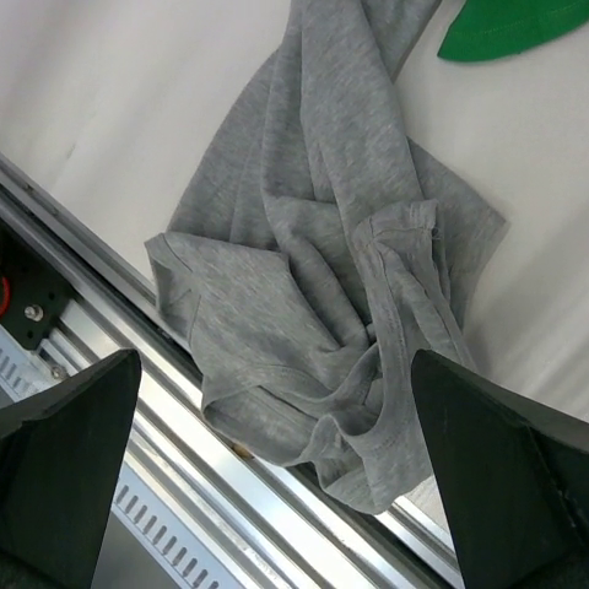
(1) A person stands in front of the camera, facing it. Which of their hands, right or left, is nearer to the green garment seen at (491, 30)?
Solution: Left
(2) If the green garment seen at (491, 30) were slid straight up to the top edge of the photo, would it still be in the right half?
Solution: Yes
